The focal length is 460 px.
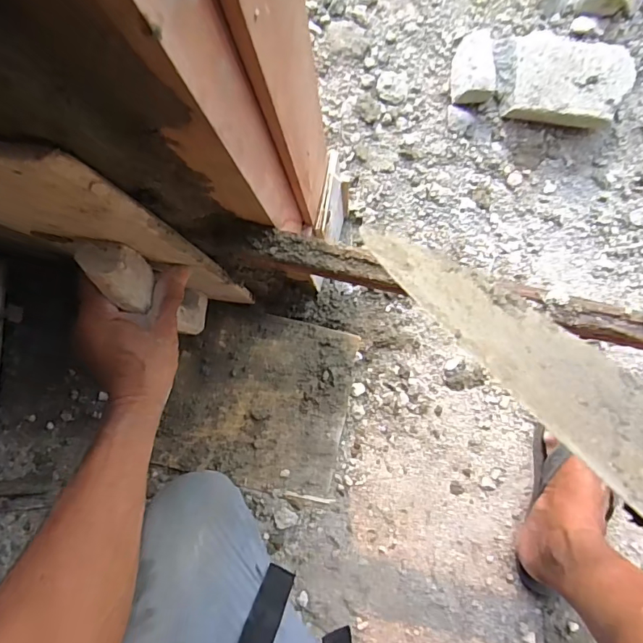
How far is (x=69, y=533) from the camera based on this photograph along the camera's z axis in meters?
0.318

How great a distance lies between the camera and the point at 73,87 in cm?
16.1

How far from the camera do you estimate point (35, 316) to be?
687 millimetres

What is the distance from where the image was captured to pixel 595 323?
329mm

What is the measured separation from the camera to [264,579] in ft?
1.640

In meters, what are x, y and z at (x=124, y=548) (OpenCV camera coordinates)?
(-0.143, 0.165, 0.337)

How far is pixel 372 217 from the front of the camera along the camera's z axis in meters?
0.667

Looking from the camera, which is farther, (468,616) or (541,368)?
(468,616)

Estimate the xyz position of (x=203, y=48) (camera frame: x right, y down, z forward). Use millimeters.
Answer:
(-42, -98, 167)

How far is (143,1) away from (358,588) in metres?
0.701

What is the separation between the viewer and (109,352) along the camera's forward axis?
39.3 cm

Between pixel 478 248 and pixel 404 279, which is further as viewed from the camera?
pixel 478 248

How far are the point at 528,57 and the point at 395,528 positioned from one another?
0.670 m

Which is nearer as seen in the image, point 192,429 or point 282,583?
point 282,583

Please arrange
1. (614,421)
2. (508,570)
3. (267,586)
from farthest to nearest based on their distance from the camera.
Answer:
1. (508,570)
2. (267,586)
3. (614,421)

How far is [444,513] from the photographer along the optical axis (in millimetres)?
649

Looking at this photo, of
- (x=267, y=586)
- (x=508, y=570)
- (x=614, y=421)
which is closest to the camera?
(x=614, y=421)

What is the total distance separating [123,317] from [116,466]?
0.402ft

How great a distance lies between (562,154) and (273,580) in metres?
0.677

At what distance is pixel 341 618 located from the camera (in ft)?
2.109

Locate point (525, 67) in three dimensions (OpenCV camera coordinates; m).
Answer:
(0.275, -0.343, 0.627)

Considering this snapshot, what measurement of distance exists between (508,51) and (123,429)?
0.674 metres

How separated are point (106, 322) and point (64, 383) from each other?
0.355m
